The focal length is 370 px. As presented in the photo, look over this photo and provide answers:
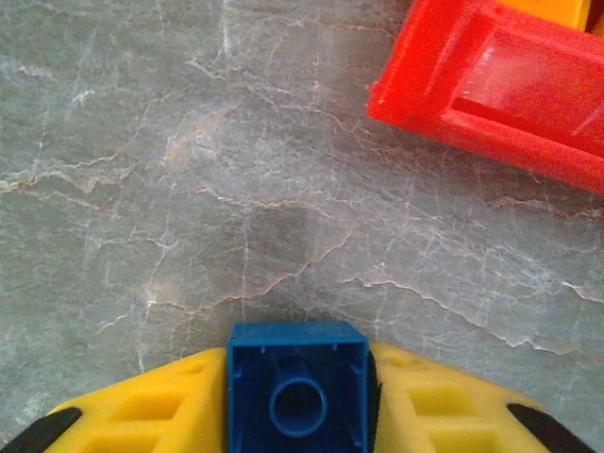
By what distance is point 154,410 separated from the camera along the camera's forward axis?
0.240 ft

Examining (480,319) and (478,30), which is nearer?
(478,30)

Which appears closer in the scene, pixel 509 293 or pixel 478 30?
pixel 478 30

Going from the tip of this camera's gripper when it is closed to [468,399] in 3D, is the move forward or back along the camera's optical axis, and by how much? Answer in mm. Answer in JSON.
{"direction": "back", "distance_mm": 25}

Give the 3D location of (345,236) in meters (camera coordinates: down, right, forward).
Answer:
(0.003, 0.014, 0.108)

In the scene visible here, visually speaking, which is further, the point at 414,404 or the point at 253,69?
the point at 253,69

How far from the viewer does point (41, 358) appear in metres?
0.10

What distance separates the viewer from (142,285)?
101 mm

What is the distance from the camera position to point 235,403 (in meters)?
0.08

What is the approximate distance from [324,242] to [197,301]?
0.128 ft

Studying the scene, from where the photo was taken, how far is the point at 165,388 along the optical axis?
0.234 ft

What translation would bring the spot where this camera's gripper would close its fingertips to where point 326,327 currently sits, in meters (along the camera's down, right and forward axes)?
(-0.009, 0.006, 0.001)

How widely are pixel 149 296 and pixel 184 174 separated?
0.04 meters

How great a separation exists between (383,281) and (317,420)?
44mm

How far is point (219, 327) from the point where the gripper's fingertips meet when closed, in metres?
0.03

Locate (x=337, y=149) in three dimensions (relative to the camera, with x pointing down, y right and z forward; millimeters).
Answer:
(-23, 12, 109)

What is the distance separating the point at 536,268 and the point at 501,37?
7.6cm

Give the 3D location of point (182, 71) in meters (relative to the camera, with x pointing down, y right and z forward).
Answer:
(-0.044, -0.033, 0.105)

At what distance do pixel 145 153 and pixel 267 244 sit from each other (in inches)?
1.67

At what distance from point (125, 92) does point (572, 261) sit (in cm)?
14.4

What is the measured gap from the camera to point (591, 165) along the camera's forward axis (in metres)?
0.08

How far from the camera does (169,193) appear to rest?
10.3cm

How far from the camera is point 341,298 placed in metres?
0.11

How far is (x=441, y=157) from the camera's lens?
0.11 meters

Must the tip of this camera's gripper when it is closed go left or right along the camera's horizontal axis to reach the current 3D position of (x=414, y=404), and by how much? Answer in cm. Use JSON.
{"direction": "right", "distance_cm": 2.0}
